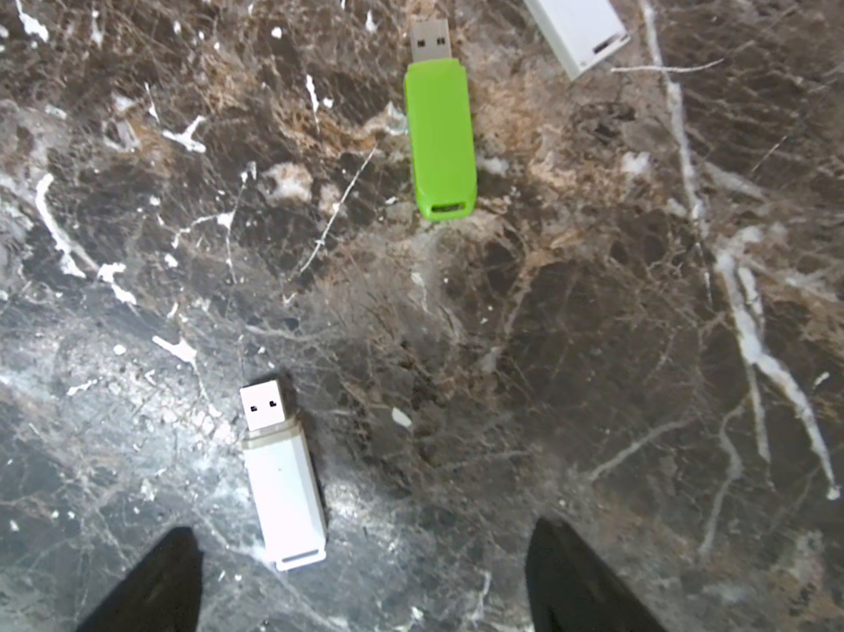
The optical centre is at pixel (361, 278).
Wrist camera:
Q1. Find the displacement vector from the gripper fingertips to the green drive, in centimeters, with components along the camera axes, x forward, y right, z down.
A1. (4.8, 2.1, -8.9)

